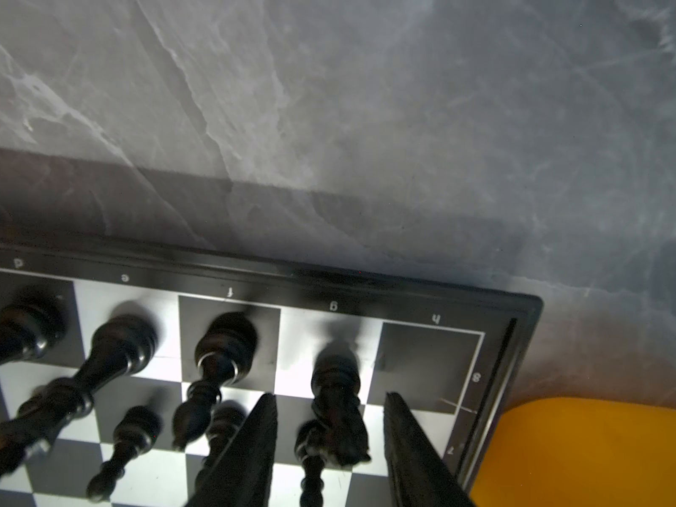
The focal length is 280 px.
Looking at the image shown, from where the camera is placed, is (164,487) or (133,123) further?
(164,487)

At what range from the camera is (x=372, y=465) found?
0.407ft

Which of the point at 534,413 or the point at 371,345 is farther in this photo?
the point at 534,413

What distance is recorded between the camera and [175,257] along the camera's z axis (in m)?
0.091

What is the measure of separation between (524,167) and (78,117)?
0.159 metres

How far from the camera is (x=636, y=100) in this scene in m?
0.097

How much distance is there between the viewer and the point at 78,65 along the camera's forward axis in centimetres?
9.1

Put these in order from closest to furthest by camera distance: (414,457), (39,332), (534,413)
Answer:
1. (414,457)
2. (39,332)
3. (534,413)

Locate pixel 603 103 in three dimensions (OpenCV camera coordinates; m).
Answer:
(0.088, -0.047, 0.097)

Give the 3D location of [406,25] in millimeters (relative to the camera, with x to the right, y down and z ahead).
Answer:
(21, -67, 89)

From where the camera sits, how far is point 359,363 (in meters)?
0.106

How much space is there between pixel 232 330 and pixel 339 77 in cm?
8.8

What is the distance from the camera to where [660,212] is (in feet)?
0.359

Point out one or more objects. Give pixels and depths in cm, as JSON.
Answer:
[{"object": "board", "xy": [372, 287], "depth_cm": 9.5}]

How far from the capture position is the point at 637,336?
0.127 m

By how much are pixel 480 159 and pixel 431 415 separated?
93 millimetres

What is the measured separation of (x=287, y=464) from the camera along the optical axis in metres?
0.123

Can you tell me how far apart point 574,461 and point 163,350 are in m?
0.152
